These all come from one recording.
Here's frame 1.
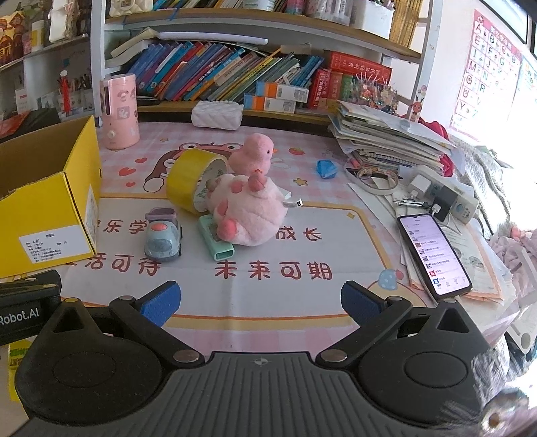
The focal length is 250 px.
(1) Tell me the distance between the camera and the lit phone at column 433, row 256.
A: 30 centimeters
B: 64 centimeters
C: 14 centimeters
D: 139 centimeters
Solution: A
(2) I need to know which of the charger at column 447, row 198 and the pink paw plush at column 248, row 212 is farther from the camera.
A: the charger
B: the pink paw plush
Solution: A
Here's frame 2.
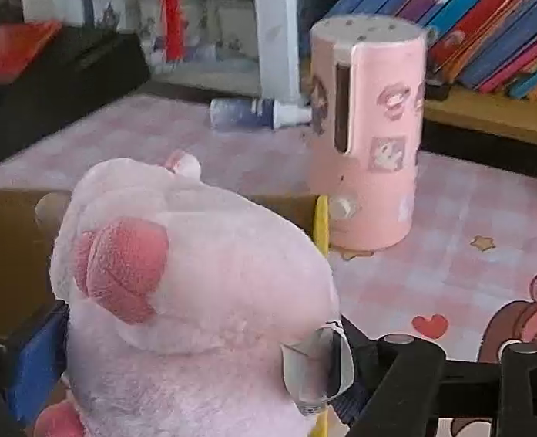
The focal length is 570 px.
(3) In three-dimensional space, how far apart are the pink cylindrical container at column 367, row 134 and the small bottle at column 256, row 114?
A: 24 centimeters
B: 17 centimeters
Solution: A
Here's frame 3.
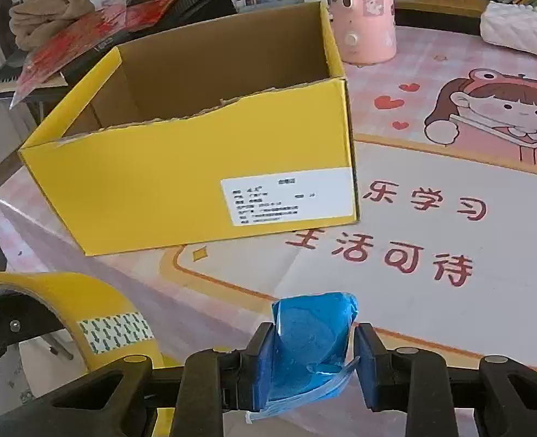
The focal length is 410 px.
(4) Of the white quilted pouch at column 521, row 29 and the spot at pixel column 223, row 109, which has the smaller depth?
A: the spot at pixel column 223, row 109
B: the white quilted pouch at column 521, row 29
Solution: A
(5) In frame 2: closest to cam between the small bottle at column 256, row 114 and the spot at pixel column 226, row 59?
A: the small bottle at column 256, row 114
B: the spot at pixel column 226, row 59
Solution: A
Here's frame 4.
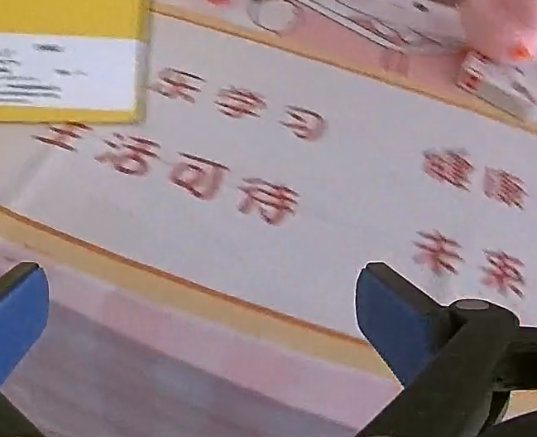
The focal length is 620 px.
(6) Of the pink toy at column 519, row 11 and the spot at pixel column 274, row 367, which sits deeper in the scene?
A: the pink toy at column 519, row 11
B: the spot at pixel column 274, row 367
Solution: A
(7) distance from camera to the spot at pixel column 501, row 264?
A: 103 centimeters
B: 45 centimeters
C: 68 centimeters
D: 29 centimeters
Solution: D
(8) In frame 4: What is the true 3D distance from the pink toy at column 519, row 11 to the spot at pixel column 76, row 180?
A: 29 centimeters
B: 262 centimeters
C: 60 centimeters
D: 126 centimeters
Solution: A
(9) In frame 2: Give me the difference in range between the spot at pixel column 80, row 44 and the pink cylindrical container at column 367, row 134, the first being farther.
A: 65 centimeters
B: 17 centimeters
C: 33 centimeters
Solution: C
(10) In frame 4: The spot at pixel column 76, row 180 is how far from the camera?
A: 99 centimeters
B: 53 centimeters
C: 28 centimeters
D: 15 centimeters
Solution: C
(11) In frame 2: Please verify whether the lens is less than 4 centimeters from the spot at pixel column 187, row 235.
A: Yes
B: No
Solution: B
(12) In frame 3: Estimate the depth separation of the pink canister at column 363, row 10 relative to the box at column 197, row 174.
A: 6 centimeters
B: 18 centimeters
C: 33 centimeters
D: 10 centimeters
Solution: B
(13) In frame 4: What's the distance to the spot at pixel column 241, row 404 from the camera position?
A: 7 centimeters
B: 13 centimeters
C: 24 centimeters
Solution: C
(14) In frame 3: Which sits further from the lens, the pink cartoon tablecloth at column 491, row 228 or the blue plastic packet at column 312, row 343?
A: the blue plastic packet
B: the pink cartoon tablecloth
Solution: B
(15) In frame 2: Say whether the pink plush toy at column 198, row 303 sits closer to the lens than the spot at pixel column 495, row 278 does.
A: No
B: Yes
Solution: B
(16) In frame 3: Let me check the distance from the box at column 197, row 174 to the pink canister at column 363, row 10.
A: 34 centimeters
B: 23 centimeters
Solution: A
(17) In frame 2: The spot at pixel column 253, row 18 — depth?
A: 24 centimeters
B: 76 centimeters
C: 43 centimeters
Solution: B
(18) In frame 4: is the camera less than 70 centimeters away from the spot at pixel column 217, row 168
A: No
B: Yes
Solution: B
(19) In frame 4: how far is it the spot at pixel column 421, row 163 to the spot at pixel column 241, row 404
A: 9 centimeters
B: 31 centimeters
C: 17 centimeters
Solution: C
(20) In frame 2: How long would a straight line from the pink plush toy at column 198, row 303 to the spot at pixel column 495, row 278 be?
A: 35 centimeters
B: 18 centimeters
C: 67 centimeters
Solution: A
